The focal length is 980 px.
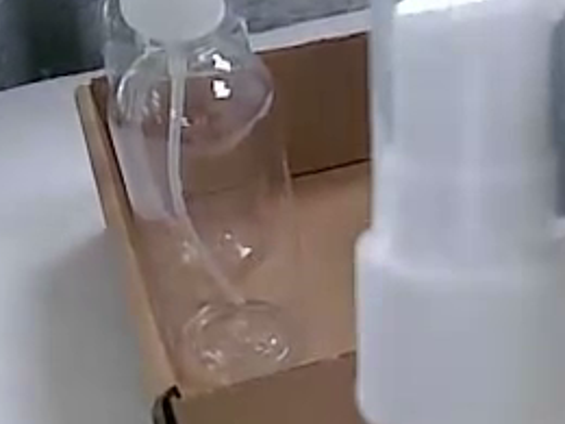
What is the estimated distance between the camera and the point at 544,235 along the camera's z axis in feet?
0.302

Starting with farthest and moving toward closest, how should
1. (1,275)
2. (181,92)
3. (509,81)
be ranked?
(1,275)
(181,92)
(509,81)

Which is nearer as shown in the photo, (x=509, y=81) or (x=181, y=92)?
(x=509, y=81)

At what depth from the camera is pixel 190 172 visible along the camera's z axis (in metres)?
0.274

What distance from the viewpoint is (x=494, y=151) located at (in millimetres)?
90

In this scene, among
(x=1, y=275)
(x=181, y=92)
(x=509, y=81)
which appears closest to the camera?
(x=509, y=81)

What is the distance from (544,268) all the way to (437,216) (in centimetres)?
1.2

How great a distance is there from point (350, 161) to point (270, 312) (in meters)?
0.088

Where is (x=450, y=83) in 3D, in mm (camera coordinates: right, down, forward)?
(15, -12, 91)

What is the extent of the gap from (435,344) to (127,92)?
0.573 ft

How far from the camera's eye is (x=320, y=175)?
388 millimetres

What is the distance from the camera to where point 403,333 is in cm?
9.5

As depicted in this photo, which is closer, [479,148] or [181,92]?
[479,148]

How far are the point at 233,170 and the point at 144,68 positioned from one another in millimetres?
43

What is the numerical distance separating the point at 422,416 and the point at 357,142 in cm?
29.3

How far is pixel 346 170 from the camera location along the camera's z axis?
0.389 m

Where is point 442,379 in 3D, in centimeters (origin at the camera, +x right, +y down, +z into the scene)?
(1.5, 1.6, 9.4)

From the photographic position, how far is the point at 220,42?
25.3 centimetres

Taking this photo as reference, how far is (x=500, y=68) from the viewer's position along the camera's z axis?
8.9cm

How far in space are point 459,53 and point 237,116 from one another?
0.586ft

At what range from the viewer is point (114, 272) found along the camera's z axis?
35.7 centimetres

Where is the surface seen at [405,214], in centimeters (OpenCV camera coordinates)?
(1.2, 0.0, 9.4)
